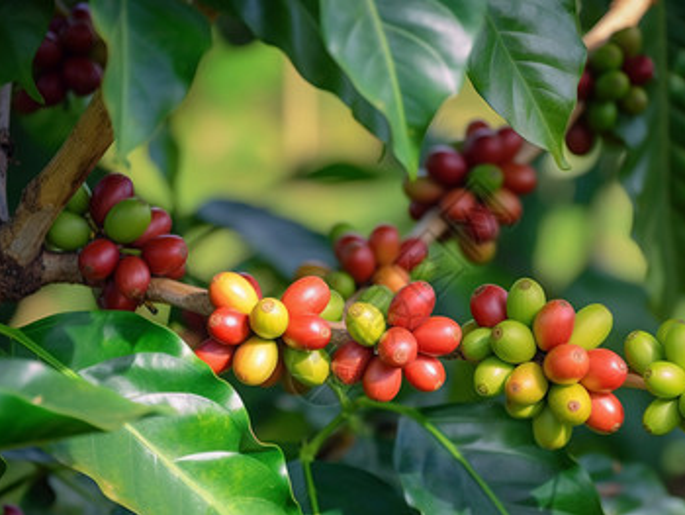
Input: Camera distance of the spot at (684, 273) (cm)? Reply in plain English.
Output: 62.8 cm, roughly.
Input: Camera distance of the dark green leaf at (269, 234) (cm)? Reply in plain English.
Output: 67.9 cm, roughly.
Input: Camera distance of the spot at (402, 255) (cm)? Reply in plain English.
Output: 53.0 cm, roughly.
